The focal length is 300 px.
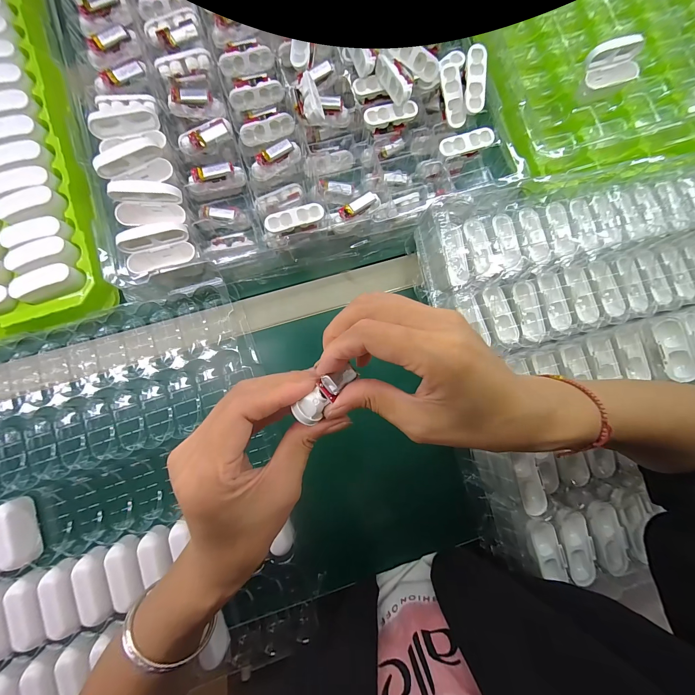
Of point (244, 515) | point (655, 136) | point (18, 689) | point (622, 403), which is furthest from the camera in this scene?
point (655, 136)

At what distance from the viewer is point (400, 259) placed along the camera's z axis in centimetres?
36.8

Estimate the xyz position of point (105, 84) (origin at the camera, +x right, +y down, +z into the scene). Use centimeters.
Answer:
(-26.3, -28.6, 32.5)

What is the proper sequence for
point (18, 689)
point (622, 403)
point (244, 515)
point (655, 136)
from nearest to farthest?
1. point (244, 515)
2. point (622, 403)
3. point (18, 689)
4. point (655, 136)

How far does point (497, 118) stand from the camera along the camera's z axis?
33.7 centimetres

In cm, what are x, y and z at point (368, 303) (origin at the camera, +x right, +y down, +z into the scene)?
(1.1, -2.4, 16.2)

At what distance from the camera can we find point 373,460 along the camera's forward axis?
37.9 centimetres

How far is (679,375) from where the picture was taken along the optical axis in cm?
30.1

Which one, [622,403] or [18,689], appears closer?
[622,403]

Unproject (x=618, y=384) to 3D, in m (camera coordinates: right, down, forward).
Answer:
(0.201, 0.028, 0.222)

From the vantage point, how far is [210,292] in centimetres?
35.0

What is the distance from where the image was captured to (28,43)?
13.72 inches

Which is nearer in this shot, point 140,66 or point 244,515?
point 244,515

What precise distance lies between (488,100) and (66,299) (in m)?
0.524

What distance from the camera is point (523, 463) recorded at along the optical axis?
0.918 feet

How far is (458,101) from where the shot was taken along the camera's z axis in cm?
33.9

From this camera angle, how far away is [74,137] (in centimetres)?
31.3

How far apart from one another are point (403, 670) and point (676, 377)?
1.192ft

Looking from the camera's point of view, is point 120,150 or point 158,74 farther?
point 158,74

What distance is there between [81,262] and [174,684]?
0.390m

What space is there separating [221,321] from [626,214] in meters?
0.476

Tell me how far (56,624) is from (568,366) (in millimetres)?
556

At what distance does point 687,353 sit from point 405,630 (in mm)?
374
